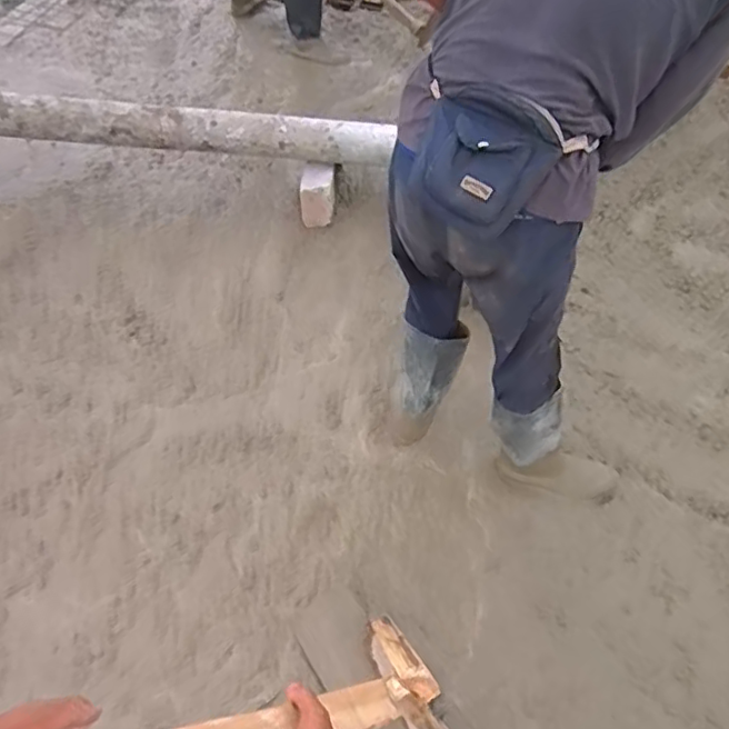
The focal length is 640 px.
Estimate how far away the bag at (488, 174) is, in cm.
93.9
